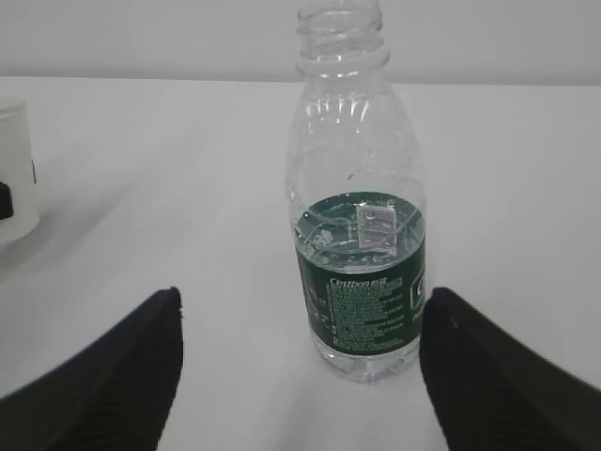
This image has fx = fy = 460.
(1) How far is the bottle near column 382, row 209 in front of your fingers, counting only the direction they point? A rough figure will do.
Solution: 7 cm
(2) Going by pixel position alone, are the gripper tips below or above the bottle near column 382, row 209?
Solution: below
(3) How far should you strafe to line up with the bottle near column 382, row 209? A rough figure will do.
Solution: 3 cm right
